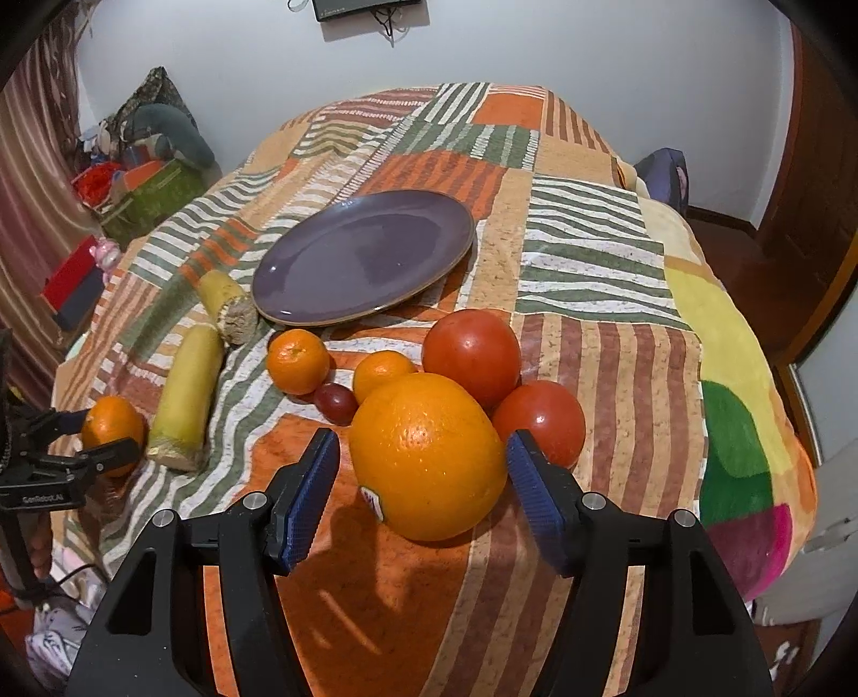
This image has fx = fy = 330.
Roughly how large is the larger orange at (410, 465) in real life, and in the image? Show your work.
Physical size ≈ 5.3 cm
Edges: (362, 494), (489, 420)
Apparent size = √((489 − 362)² + (494 − 420)²) = 147 px
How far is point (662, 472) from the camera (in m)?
0.131
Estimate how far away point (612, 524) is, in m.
0.062
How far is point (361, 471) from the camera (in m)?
0.114
